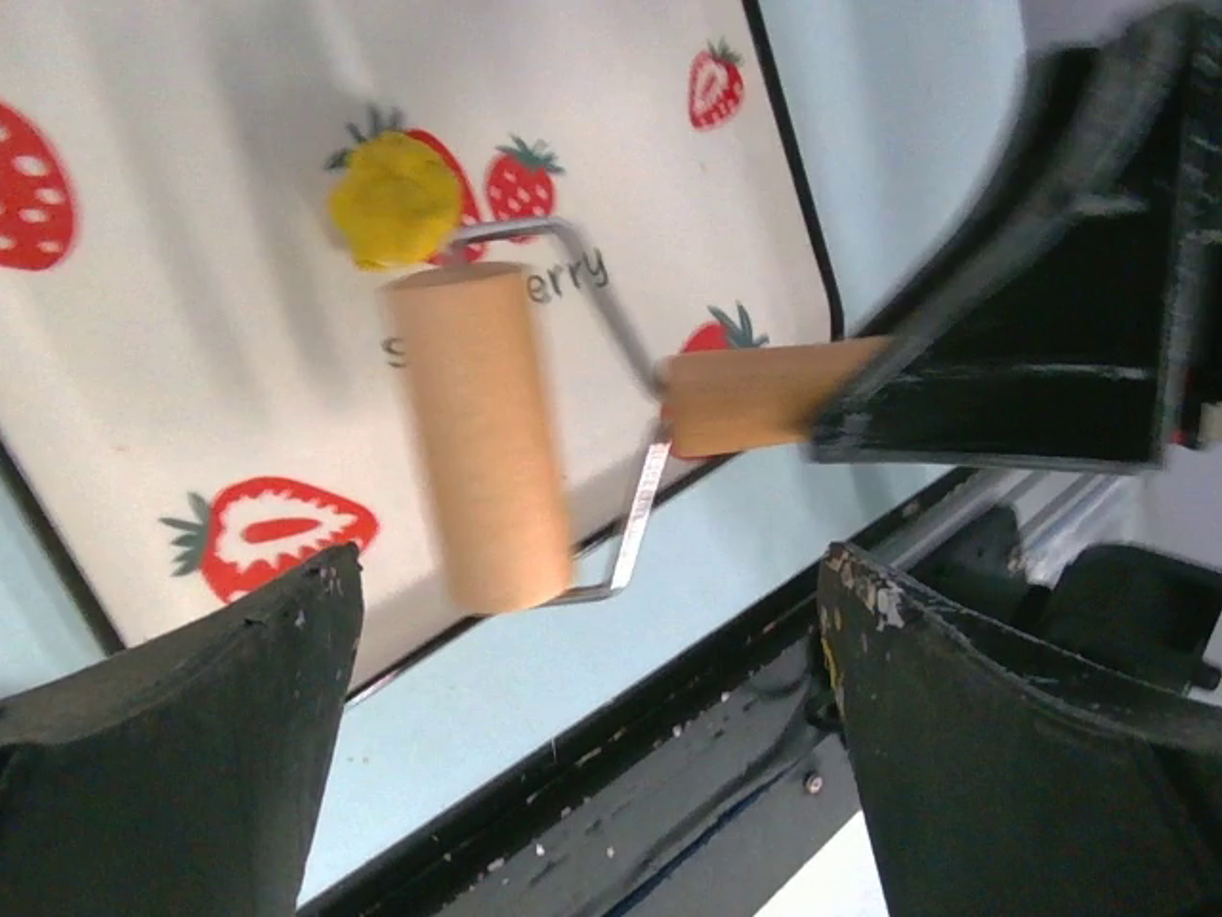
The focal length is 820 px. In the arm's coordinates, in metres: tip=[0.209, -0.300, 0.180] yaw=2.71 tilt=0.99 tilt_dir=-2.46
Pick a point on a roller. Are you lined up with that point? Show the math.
Roller: at (478, 436)
Going straight down, the gripper lands at: (322, 507)
Error right in the picture ≈ 0.013 m
Error up in the picture ≈ 0.024 m
Picture right, in the arm's axes = (cos(yaw), sin(yaw)) = (cos(2.71), sin(2.71)) = (-0.908, 0.418)
Picture up, in the arm's axes = (-sin(yaw), cos(yaw)) = (-0.418, -0.908)
Move = error right · picture right + error up · picture up = 0.013 · (-0.908, 0.418) + 0.024 · (-0.418, -0.908) = (-0.022, -0.016) m
New position = tip + move = (0.209, -0.300) + (-0.022, -0.016) = (0.187, -0.316) m
Distance to move = √((-0.022)² + (-0.016)²) = 0.027 m
Lined up (within 0.02 m)? 0.027 ≥ 0.02, so no
